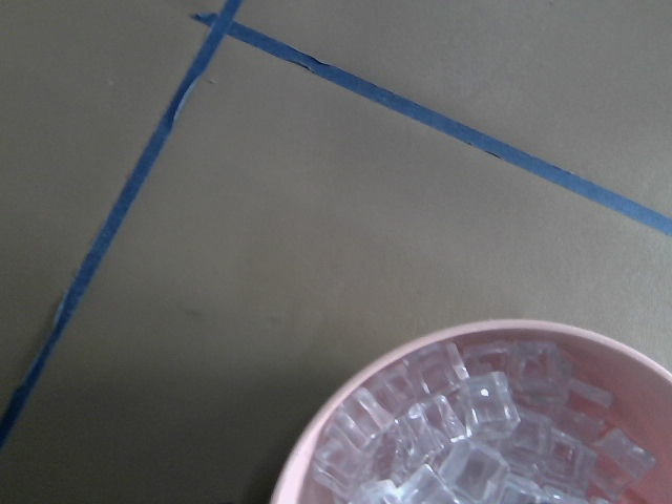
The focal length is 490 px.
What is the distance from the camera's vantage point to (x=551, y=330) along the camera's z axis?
19.5 centimetres

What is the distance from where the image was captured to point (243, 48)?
0.310m

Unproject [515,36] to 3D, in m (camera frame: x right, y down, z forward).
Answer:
(0.114, -0.137, 0.311)

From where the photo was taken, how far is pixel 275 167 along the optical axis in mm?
303

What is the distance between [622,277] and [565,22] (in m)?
0.167

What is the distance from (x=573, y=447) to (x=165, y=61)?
321mm

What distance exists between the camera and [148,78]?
0.308m

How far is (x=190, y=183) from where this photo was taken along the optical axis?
0.302 meters

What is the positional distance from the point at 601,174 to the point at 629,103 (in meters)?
0.051

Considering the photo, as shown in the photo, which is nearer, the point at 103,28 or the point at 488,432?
the point at 488,432

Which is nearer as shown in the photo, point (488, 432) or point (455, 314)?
point (488, 432)

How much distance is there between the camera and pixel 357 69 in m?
0.309

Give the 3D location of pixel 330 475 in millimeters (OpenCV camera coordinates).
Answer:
(-3, 110, 237)

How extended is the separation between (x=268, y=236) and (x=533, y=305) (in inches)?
6.60

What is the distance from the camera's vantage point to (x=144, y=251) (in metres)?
0.299

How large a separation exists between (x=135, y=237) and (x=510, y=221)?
0.232 metres

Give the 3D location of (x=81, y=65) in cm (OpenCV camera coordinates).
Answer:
(-16.3, -11.8, 30.9)

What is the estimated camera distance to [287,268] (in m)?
0.298

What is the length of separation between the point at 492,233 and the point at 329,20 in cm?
17.1

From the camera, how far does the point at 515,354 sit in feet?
0.760

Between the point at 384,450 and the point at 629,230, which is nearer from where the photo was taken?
the point at 384,450
